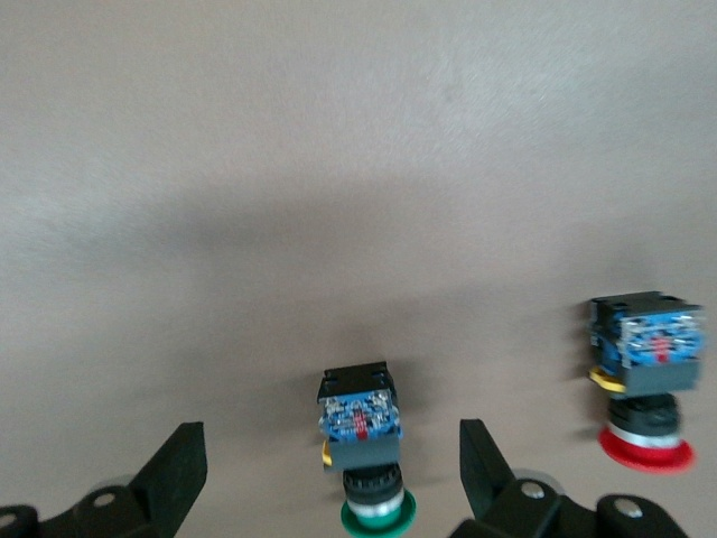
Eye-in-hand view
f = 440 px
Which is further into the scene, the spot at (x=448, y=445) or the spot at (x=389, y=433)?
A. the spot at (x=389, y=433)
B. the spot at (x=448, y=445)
B
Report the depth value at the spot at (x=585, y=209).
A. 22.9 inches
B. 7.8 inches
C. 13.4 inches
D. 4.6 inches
B
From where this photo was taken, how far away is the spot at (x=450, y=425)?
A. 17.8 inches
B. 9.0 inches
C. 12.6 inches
B
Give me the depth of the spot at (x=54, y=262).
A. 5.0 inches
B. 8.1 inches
B
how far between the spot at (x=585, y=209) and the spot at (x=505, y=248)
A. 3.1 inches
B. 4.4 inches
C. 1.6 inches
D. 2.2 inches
C
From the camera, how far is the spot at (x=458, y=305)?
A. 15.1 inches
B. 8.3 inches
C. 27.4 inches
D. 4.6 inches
B
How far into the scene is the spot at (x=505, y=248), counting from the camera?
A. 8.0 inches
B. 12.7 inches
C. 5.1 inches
A
